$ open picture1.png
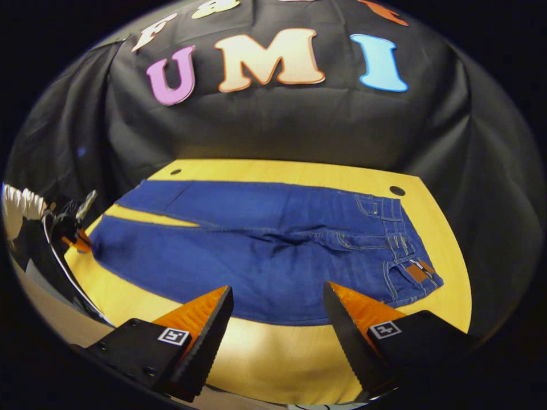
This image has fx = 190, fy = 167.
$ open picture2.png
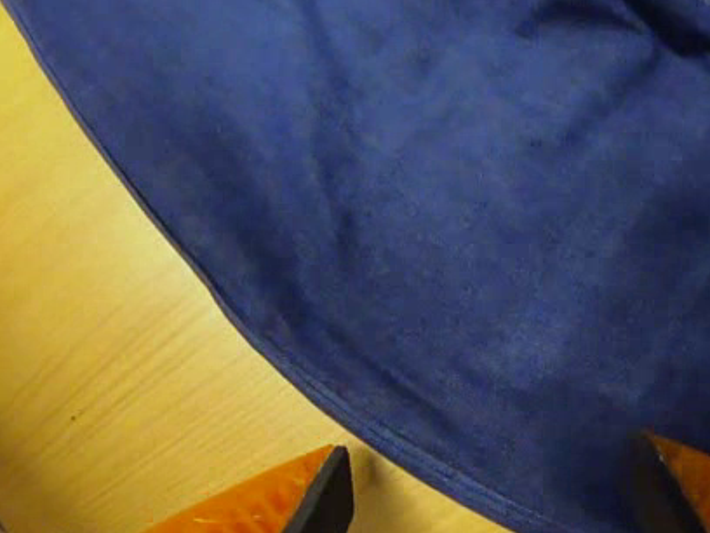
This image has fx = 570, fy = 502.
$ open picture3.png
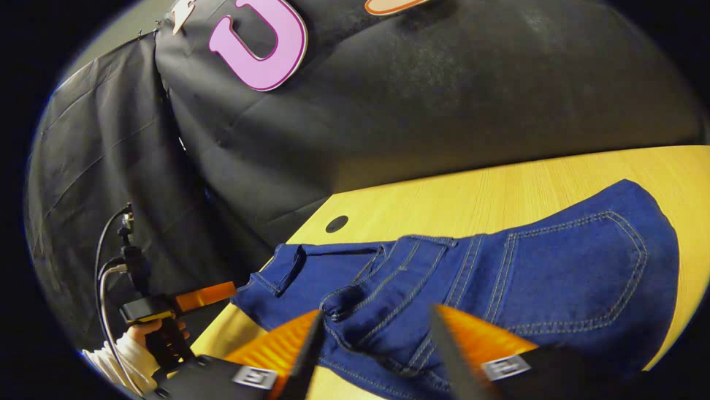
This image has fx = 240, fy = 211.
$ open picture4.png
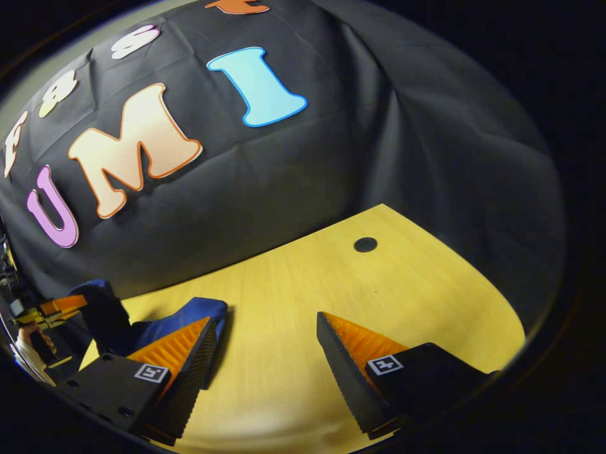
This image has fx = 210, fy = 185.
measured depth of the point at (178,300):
50.9 centimetres
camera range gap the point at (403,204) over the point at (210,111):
28.3 centimetres
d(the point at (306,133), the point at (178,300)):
66.7 centimetres
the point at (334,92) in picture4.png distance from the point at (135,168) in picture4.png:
61.0 centimetres
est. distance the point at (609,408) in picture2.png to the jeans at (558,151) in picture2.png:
8.9 centimetres
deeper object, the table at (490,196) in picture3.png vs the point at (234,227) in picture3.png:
The point at (234,227) in picture3.png
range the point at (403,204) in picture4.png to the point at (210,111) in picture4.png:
69.3 centimetres
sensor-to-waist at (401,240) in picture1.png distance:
29.7 centimetres
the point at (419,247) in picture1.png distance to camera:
27.6 centimetres
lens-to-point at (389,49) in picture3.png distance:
32.3 centimetres
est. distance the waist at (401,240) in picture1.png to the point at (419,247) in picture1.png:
4.7 centimetres
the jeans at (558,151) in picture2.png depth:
16.0 centimetres
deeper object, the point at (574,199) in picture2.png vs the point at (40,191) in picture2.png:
The point at (40,191) in picture2.png
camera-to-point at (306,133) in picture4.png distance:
48.9 centimetres
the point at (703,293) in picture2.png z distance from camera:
14.3 centimetres
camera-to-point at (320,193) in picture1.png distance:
48.2 centimetres
